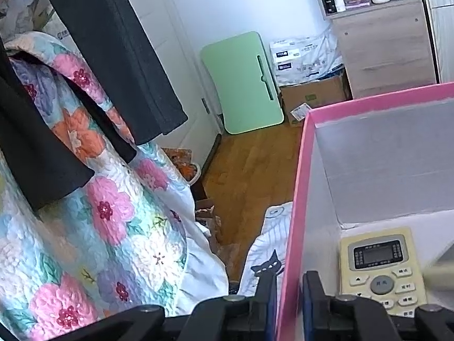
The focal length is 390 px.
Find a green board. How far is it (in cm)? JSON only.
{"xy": [238, 66], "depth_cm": 219.7}
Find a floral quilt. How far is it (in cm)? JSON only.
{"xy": [103, 251], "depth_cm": 83.4}
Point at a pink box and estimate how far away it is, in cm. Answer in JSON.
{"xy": [442, 161], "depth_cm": 27.6}
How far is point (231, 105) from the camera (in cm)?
233.3
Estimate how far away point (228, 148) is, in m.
2.276
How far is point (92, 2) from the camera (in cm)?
67.6
